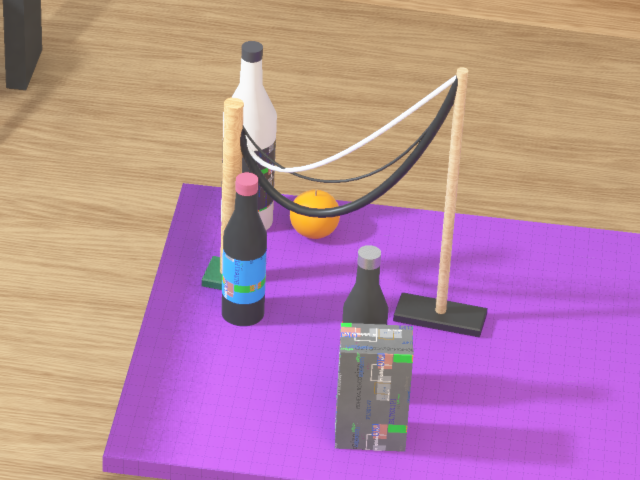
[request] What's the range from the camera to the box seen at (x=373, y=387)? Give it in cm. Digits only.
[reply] 332
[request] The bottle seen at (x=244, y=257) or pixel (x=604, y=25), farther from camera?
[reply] pixel (x=604, y=25)
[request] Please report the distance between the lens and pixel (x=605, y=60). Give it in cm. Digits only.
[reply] 553
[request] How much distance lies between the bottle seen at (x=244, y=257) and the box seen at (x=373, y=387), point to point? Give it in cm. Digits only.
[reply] 30
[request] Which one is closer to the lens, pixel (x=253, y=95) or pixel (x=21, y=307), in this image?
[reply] pixel (x=253, y=95)
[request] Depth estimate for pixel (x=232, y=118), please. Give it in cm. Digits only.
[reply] 347
